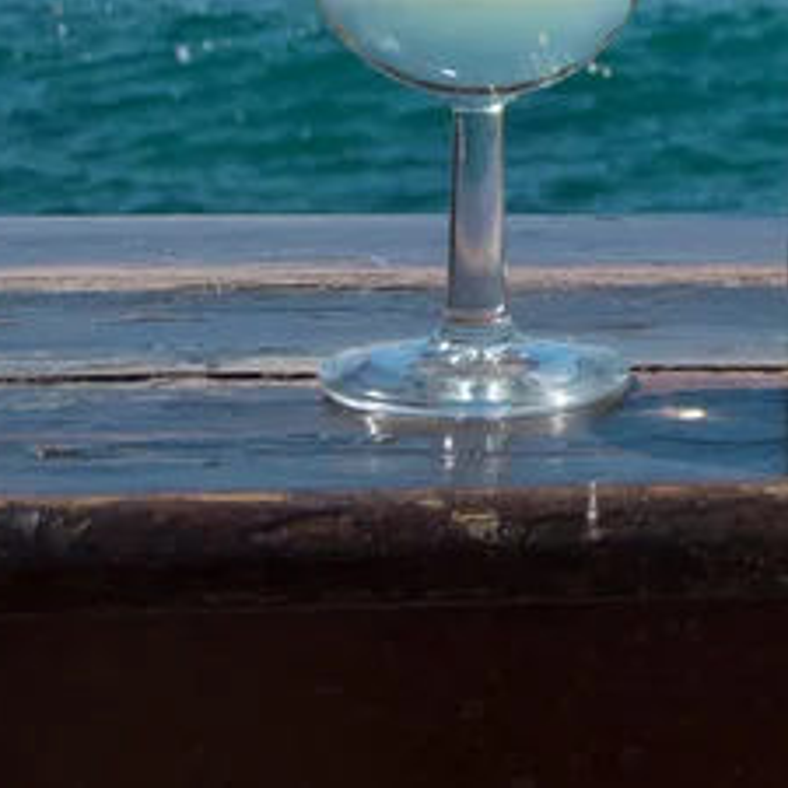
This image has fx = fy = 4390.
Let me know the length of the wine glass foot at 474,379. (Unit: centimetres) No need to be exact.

7 cm

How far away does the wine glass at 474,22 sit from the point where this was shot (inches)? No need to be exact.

37 in

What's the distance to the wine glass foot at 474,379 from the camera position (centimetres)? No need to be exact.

98 cm

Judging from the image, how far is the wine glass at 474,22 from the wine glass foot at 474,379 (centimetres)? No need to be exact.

9 cm

